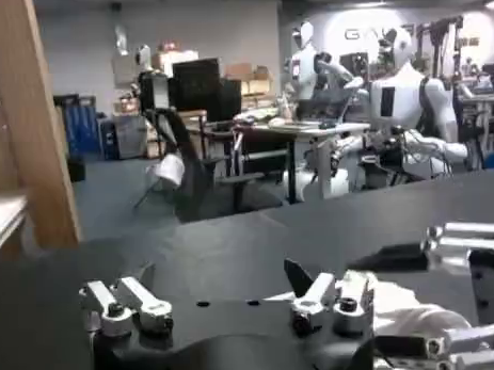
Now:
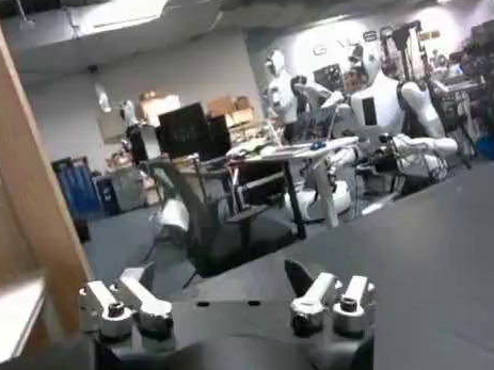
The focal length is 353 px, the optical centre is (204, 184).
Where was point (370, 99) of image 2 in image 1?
[391, 89]
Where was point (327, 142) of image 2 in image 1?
[337, 124]
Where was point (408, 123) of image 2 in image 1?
[423, 122]
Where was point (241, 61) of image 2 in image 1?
[270, 29]
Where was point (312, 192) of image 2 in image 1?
[311, 173]
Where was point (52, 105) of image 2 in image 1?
[68, 37]
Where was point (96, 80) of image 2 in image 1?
[117, 20]
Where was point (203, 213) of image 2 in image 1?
[199, 171]
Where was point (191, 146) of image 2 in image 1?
[200, 104]
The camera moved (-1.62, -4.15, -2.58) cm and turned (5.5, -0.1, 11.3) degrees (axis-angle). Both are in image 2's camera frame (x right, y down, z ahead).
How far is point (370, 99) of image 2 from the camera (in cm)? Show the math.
Same point in image 1: (391, 89)
Lens distortion: small
With the camera's turn undone = (391, 89) rotated by (-5.5, 0.1, -11.3) degrees = (369, 91)
Disparity in y = 91 − 99 = -8 px, too small to triangulate
Depth by eye ≈ 205.9 cm
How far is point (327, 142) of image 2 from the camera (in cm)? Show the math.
Same point in image 1: (337, 124)
Lens distortion: small
With the camera's turn undone = (337, 124) rotated by (-5.5, 0.1, -11.3) degrees = (325, 134)
Disparity in y = 134 − 142 = -8 px, too small to triangulate
Depth by eye ≈ 190.0 cm
